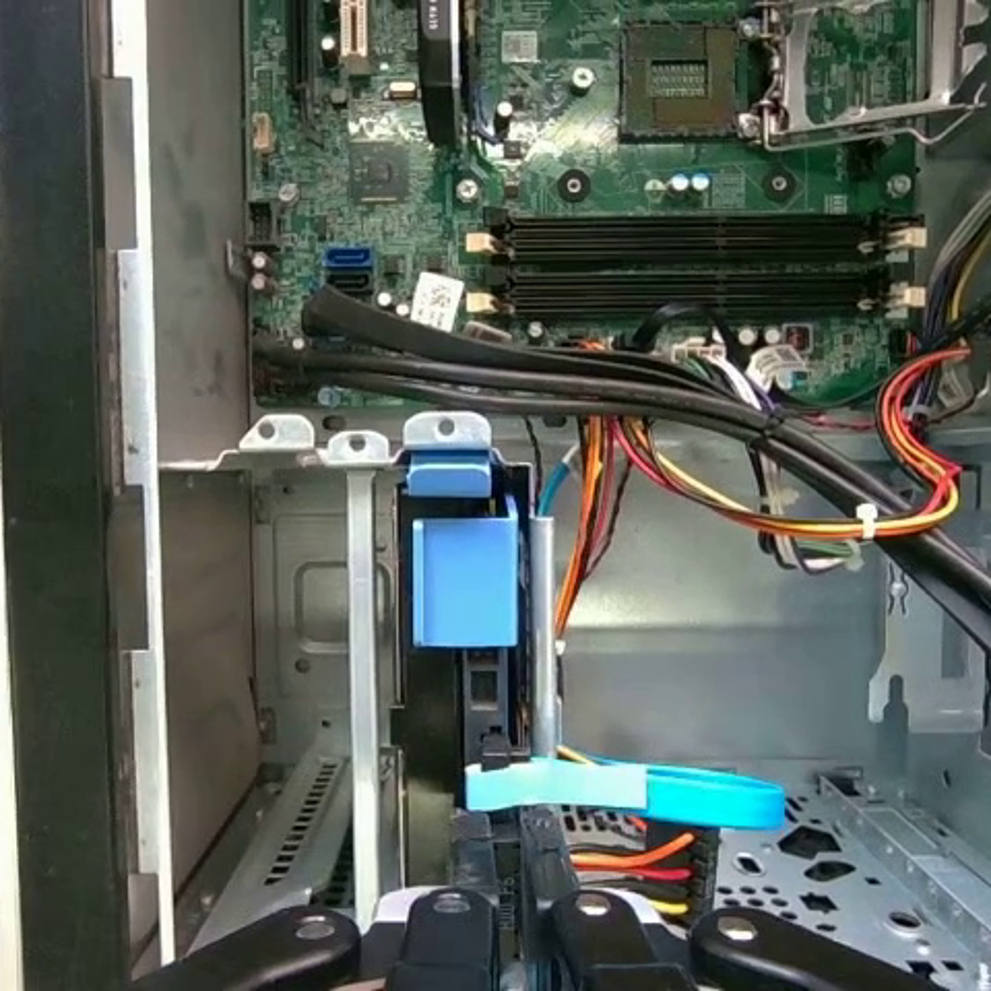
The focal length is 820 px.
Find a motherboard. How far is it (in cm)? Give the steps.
Position in the image: (525, 170)
Edges: (248, 188), (913, 204)
Span in pixels = √((913 − 248)² + (204 − 188)²) = 665 px
Physical span ≈ 24.4 cm
Depth = focal length × physical span / span in pixels = 820 × 24.4 / 665 = 30.1 cm
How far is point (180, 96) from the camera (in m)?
0.24
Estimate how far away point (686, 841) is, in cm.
17.3
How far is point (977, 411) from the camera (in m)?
0.29
